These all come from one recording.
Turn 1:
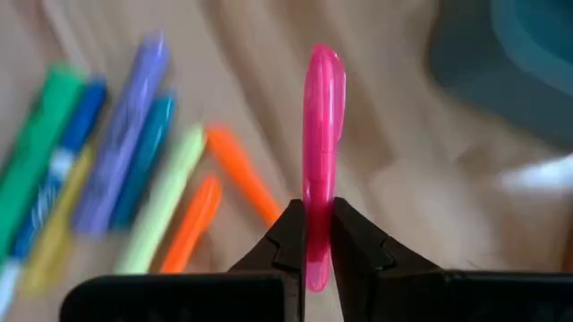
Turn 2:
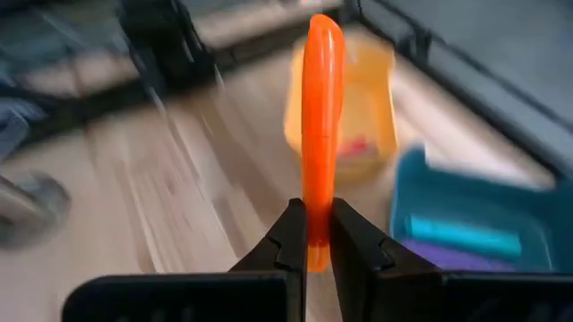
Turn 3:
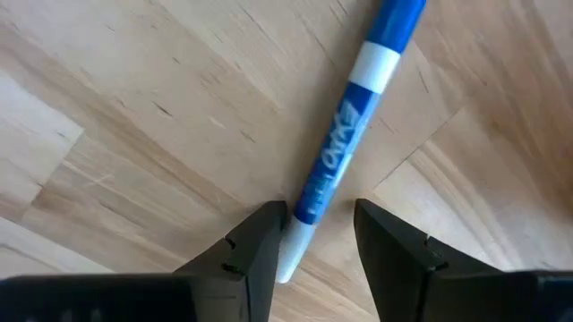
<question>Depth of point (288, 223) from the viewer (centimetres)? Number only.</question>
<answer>10.5</answer>
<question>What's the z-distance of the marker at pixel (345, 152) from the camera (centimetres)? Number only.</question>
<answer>9.0</answer>
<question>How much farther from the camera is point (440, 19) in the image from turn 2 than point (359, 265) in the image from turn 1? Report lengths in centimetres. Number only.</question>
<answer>204.9</answer>
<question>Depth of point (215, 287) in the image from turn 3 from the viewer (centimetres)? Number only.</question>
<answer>4.3</answer>
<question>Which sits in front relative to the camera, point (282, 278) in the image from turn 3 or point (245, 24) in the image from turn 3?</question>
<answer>point (245, 24) in the image from turn 3</answer>
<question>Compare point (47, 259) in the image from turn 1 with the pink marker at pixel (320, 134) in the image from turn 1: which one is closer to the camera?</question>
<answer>pink marker at pixel (320, 134) in the image from turn 1</answer>
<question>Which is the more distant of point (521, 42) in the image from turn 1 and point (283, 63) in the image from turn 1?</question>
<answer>point (283, 63) in the image from turn 1</answer>
